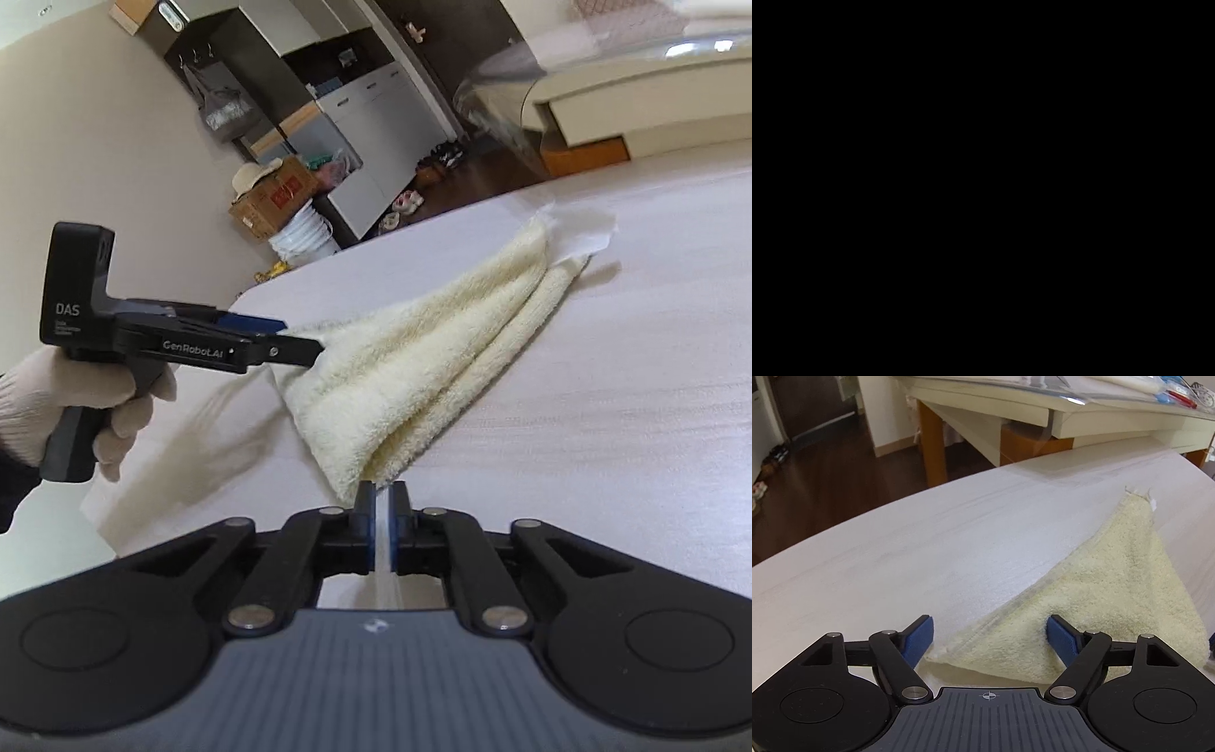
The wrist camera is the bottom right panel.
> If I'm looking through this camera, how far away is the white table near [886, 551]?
21.9cm
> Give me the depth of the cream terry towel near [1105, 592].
17.4cm
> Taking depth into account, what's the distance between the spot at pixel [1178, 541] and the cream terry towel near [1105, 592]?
13.9cm
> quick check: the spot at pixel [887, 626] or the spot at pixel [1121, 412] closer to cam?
The spot at pixel [887, 626]
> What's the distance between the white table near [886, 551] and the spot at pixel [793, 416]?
317.7cm
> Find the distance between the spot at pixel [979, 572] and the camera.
20.2cm
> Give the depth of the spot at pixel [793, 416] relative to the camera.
189.8cm
